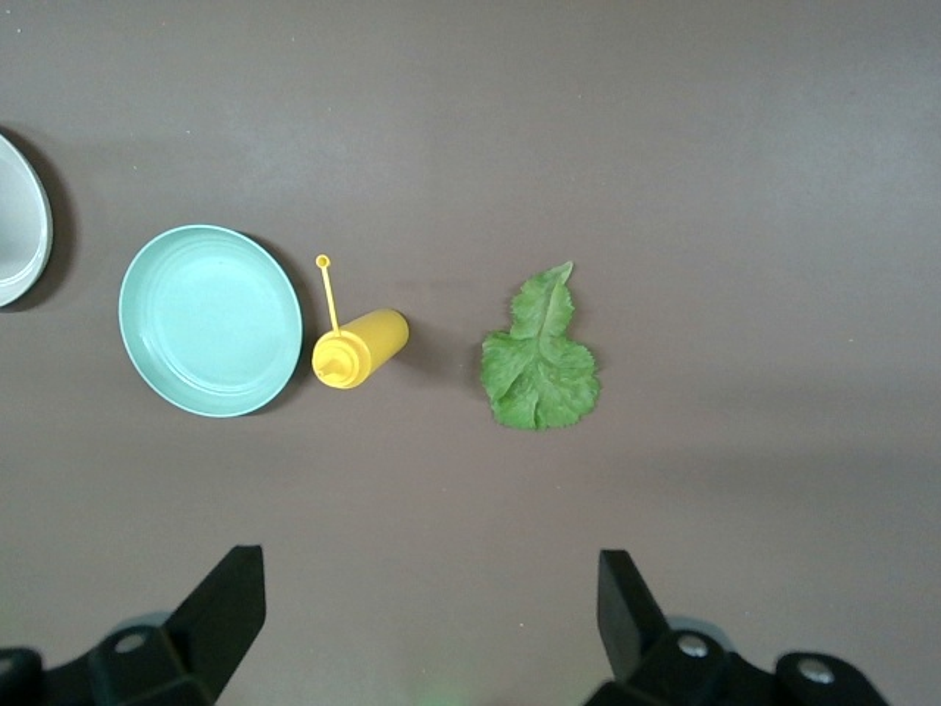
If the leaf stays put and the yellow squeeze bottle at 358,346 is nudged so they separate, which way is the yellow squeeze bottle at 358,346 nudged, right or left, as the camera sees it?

left

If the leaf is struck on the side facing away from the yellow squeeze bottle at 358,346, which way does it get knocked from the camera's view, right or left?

left

